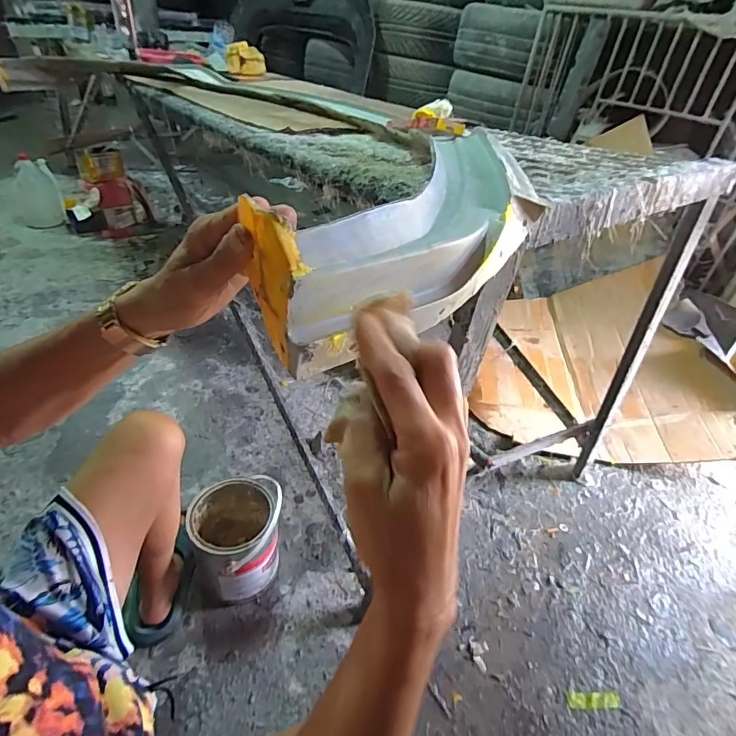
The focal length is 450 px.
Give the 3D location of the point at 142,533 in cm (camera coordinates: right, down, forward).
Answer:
(-32.3, 23.8, 64.9)

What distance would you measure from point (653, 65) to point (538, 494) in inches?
60.94

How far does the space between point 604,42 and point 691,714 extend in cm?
202.3

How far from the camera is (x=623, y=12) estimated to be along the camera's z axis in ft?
5.132

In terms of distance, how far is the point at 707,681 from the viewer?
2.891 ft

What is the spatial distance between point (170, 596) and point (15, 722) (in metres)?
0.685

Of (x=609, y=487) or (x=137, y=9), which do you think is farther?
(x=137, y=9)

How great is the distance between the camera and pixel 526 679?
2.832 feet

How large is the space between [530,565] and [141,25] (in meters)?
2.447

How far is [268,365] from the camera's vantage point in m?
1.042

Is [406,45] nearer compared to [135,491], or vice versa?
[135,491]

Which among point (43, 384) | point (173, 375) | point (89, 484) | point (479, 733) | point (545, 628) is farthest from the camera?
point (173, 375)

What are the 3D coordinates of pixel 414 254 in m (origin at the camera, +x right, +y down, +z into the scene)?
(0.032, -0.078, 0.311)

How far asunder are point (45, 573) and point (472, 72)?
8.085 feet

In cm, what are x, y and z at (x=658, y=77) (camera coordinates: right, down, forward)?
(101.2, -101.2, 157.2)

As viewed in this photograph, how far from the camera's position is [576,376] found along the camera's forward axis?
5.057 ft

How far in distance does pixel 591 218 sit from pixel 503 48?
1.932m

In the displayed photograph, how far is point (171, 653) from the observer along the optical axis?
0.851m

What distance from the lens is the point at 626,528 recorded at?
1139 millimetres

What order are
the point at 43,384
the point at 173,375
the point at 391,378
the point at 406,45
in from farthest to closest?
the point at 406,45, the point at 173,375, the point at 43,384, the point at 391,378

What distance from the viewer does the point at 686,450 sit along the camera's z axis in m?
1.276

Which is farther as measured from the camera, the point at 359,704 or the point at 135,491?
the point at 135,491

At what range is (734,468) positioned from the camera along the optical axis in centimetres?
132.9
